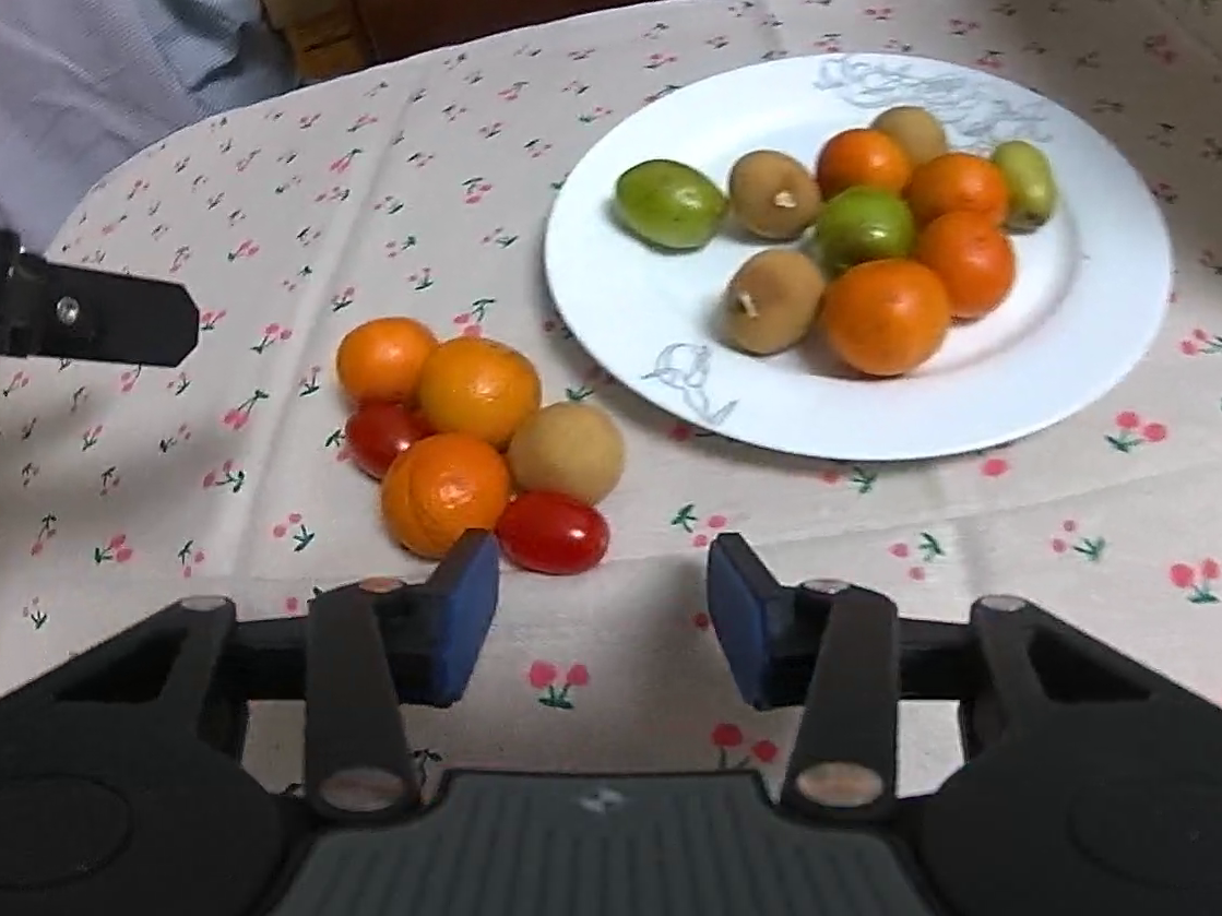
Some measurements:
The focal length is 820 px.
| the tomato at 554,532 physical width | 2cm |
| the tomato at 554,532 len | 3cm |
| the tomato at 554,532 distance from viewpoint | 18cm |
